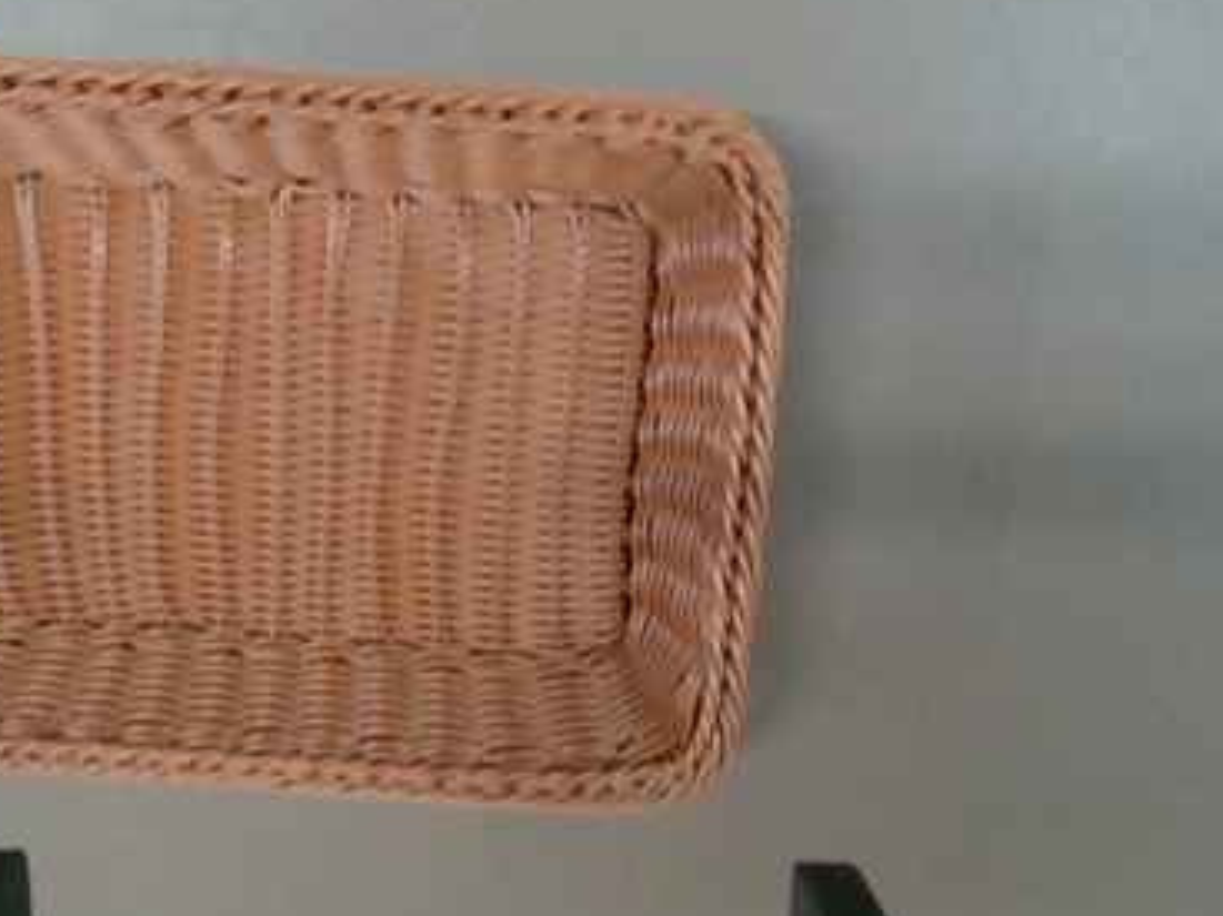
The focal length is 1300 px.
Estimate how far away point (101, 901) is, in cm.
54.1
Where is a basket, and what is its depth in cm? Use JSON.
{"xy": [241, 428], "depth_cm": 48.9}
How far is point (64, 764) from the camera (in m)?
0.462
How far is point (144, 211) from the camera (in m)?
0.470
